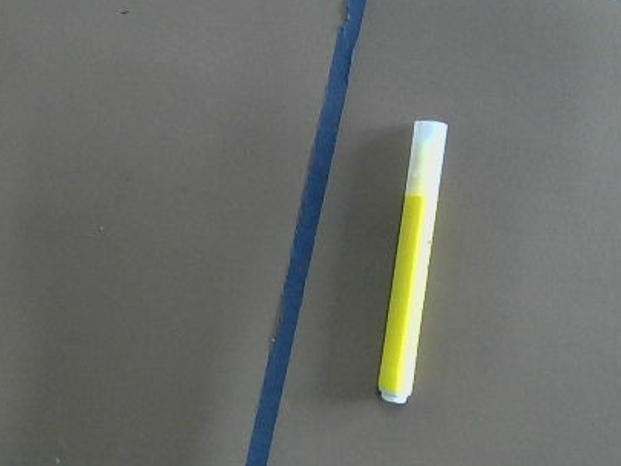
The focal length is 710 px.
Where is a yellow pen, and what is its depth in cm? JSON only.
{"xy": [397, 368], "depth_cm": 32.8}
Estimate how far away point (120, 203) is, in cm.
34.4
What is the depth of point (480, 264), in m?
0.341
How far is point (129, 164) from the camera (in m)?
0.345
